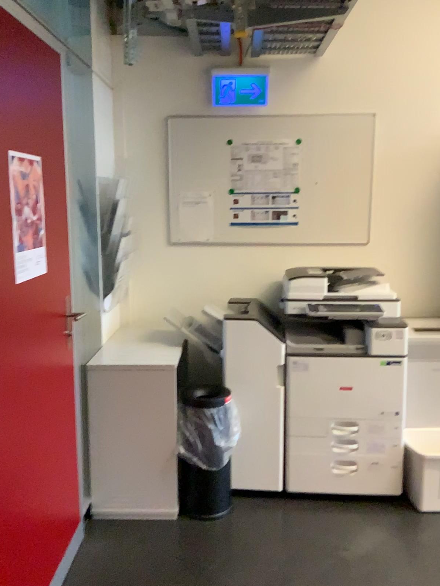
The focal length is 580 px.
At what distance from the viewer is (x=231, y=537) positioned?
2705mm

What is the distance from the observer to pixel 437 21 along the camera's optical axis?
3275 mm

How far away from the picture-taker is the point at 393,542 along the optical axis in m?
2.64

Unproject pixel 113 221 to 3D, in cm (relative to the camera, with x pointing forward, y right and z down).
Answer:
(308, -56, -38)

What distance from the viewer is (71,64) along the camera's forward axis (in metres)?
2.62

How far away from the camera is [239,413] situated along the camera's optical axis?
297 cm

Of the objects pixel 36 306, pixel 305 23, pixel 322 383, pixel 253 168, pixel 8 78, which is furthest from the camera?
pixel 253 168

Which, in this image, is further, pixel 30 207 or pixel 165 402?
pixel 165 402

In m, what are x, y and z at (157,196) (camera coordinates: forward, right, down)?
(3.48, -0.38, -0.58)

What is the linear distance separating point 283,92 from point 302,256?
0.97m

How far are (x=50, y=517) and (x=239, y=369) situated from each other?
1.13 metres

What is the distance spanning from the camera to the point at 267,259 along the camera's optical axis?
11.5 feet

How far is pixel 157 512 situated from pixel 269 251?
1.59 m

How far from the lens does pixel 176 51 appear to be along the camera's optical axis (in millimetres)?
3336

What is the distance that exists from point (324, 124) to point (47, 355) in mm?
2094

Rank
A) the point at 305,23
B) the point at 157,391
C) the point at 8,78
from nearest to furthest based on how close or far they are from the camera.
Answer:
1. the point at 8,78
2. the point at 305,23
3. the point at 157,391

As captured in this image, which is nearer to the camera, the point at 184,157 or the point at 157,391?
the point at 157,391

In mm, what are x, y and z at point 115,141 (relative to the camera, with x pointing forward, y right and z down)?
(3154, -564, -821)

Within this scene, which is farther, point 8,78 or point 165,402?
point 165,402

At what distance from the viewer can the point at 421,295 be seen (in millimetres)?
3531

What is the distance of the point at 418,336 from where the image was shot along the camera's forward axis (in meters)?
3.04

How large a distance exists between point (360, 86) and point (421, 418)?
6.20ft

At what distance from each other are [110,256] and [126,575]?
1.51 metres
